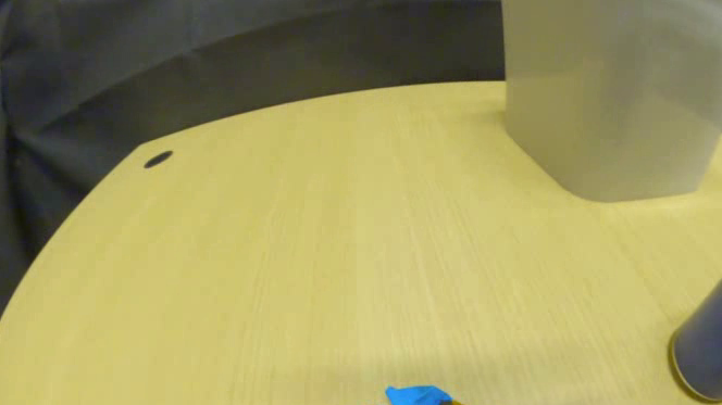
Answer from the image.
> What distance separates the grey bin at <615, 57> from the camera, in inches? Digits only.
7
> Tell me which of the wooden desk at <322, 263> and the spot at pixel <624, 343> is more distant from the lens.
wooden desk at <322, 263>
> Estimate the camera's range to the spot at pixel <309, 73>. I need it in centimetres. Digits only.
64
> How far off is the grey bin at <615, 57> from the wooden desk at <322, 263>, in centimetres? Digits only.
27
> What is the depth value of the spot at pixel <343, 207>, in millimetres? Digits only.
294
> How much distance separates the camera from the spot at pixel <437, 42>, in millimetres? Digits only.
605
